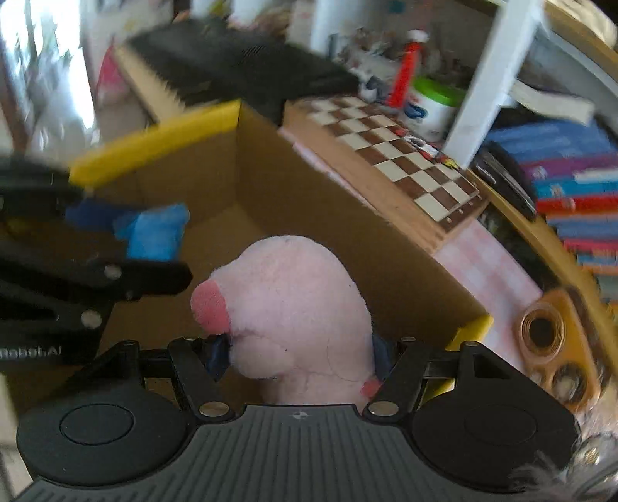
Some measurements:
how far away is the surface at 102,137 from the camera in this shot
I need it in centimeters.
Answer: The depth is 152 cm.
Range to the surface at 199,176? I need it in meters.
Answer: Close to 0.24 m.
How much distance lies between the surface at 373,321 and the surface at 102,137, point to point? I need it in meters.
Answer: Straight line: 2.11 m.
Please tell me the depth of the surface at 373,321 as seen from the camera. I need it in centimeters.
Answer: I'd say 19 cm.
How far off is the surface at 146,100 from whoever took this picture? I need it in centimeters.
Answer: The camera is 41 cm from the surface at 146,100.
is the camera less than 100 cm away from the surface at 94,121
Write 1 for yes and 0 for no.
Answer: 0
